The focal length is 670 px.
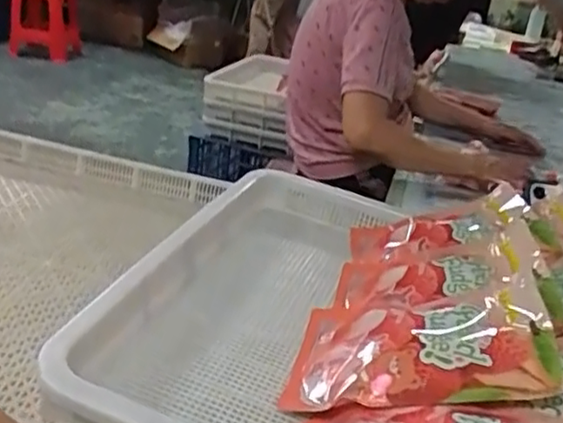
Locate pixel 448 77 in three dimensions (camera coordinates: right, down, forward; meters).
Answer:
(0.509, -0.409, 2.039)

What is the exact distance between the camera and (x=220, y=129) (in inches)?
82.27

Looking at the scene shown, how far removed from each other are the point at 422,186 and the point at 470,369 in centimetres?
77.7

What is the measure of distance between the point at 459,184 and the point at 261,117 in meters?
0.82

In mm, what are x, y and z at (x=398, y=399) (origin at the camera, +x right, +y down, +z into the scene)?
(90, 144, 508)

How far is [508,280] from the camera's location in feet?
2.06

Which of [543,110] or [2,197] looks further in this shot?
[543,110]

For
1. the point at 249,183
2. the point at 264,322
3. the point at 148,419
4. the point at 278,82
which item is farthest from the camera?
the point at 278,82

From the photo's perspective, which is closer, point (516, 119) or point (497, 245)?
point (497, 245)

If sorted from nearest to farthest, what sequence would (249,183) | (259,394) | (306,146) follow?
(259,394), (249,183), (306,146)

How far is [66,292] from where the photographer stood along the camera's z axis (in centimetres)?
72.7

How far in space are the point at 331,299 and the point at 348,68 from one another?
0.66 meters

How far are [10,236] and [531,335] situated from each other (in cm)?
60.4

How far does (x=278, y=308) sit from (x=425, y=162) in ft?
2.18

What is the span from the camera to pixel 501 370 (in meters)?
0.50

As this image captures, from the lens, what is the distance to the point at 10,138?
1013 mm

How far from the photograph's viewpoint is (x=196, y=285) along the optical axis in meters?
0.67

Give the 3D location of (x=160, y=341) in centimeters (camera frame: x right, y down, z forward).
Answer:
(-10.8, 11.6, 59.2)

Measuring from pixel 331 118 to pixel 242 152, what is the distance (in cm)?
77.9

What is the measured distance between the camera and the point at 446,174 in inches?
49.42

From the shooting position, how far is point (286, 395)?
551mm

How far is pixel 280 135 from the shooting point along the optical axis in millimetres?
1889

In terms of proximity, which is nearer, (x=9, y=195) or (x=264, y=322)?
(x=264, y=322)
